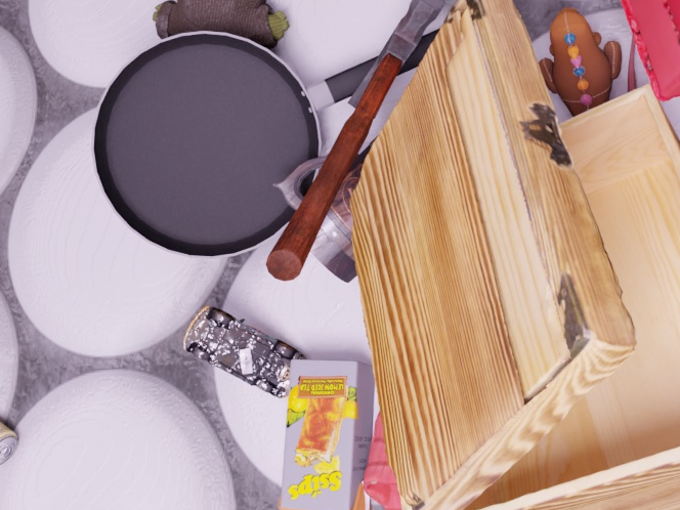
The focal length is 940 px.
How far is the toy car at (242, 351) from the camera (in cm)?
83.7
